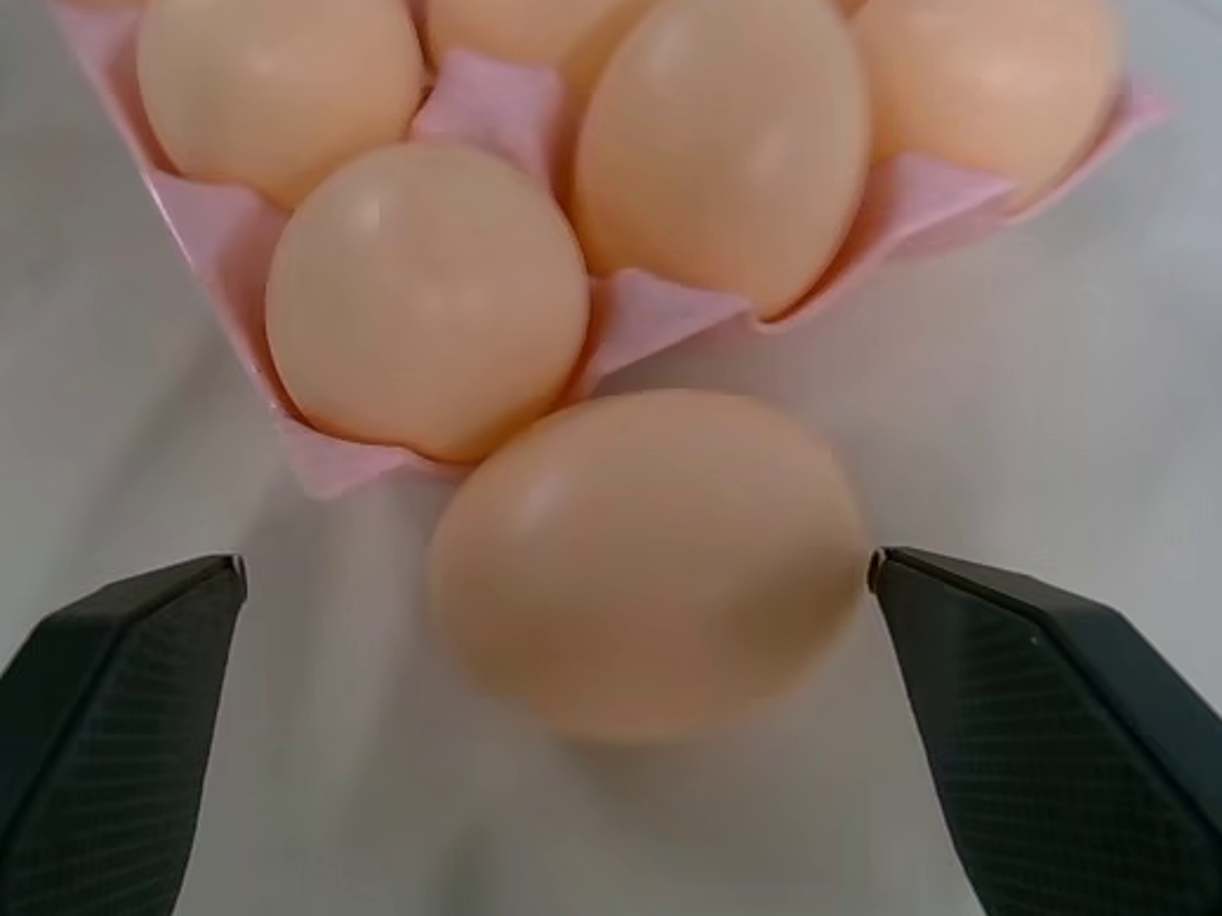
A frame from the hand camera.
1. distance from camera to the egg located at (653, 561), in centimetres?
9.2 cm
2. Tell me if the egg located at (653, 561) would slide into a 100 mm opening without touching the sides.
yes
